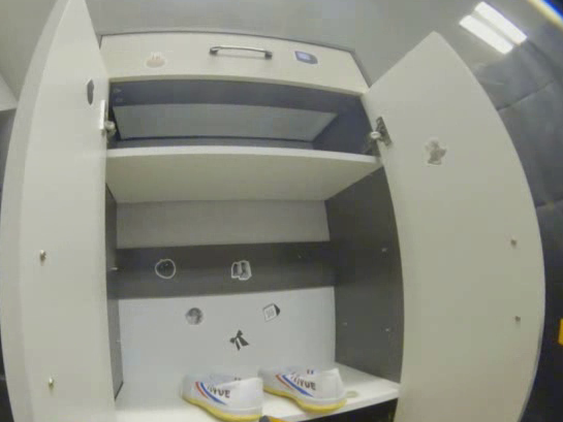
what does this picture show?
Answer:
an open cabinet with some stickers on it and a pair of sneakers inside.
Could you estimate how far the surface at (71, 319) is from the camera?
Answer:
223 millimetres
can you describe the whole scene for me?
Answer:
a white and grey cabinet stands with both of its doors swung open, and there's a closed drawer with a metal handle above them. a pair of white sneakers with red and blue stripes sits on the lower shelf, while the upper shelf looks empty. small stickers are dotted around the back panel, the doors and the drawer.
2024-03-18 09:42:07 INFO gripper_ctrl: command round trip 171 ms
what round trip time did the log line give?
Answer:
171 ms
If I'm looking through this camera, how far away is the tall shoe cabinet located at (225, 58)?
Answer:
572 millimetres
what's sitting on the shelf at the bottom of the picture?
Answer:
a pair of white sneakers
From the camera's point of view, is the surface at (204, 78) more than 1000 millimetres away? Reply YES or NO.
Answer:
NO
In the actual world, the tall shoe cabinet located at (225, 58) is how far from the surface at (277, 50)?
Answer:
118 millimetres
